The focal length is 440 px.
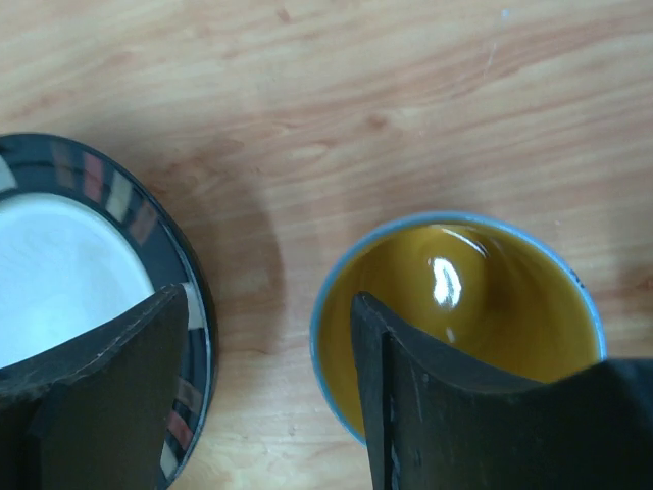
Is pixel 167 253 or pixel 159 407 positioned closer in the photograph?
pixel 159 407

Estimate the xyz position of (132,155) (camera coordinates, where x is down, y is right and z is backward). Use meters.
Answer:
(-0.059, -0.127, -0.275)

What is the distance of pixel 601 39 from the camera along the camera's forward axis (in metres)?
0.228

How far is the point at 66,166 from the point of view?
0.219 m

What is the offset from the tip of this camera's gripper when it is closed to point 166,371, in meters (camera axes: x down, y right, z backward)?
(0.018, -0.024, 0.030)

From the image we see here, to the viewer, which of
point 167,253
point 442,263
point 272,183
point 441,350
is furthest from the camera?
point 272,183

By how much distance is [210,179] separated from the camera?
267 millimetres

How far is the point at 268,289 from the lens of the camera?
0.871ft

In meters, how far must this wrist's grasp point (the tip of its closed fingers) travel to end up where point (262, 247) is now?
0.119

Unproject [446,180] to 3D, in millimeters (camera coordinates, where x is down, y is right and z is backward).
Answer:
(-35, 64, -244)

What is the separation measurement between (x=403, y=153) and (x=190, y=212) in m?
0.134

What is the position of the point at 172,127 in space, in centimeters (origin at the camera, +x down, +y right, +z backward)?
(-7.5, -9.7, -26.8)

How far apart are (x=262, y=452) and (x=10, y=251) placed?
0.198 metres

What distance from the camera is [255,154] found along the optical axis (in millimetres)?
261

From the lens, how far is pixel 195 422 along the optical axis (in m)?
0.214

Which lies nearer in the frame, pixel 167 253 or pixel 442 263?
pixel 167 253

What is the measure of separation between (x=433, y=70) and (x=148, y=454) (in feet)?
0.735

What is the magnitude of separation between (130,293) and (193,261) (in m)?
0.052

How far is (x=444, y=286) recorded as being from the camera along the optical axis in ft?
0.769

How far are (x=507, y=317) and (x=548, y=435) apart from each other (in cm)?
18.8

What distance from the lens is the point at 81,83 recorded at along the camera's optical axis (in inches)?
10.91

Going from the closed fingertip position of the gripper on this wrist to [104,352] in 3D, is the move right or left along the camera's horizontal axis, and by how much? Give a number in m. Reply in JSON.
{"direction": "left", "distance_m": 0.024}

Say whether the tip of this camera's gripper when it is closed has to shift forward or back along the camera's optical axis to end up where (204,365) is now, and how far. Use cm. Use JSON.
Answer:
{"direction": "forward", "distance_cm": 6.0}

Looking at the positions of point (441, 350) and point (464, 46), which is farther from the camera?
point (464, 46)

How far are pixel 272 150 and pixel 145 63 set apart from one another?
0.339 feet

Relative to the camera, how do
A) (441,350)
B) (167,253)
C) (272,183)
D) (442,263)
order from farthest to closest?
(272,183) > (442,263) > (167,253) > (441,350)

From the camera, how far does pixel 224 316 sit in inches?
10.69
